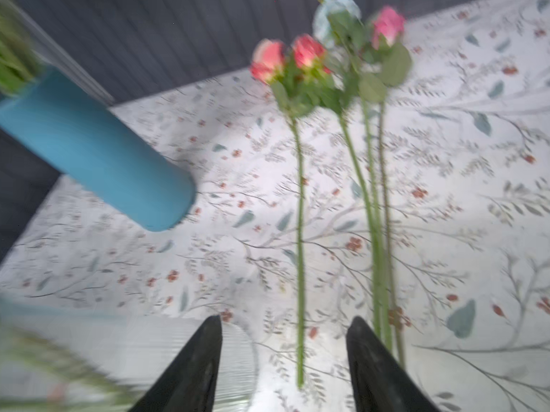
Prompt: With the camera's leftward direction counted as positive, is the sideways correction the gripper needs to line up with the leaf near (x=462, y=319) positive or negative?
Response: Negative

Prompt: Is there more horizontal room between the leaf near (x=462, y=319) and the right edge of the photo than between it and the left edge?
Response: No

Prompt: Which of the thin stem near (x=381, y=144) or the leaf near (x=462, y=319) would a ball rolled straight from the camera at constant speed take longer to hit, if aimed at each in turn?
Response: The thin stem

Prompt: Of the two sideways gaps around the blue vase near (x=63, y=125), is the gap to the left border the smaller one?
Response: Yes

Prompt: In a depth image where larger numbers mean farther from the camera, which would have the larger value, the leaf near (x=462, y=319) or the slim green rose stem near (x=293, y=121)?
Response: The slim green rose stem

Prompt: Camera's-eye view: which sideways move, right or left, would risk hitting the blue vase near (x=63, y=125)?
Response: Left

